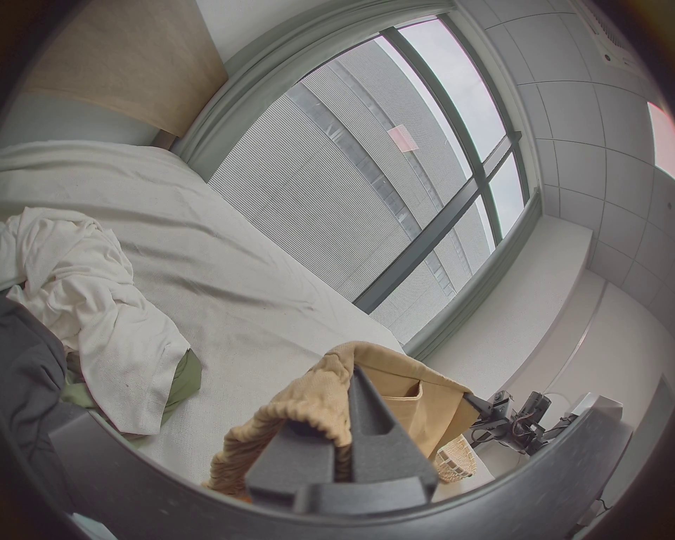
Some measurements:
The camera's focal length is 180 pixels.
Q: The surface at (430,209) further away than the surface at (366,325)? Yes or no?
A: Yes
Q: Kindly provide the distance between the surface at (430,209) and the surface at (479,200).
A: Looks like 0.61 meters.
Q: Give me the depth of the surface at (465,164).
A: Its depth is about 1.27 meters.
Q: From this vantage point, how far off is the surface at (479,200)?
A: It's about 1.38 meters away.
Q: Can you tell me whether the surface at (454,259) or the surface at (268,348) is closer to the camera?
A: Pretty sure it's the surface at (268,348).
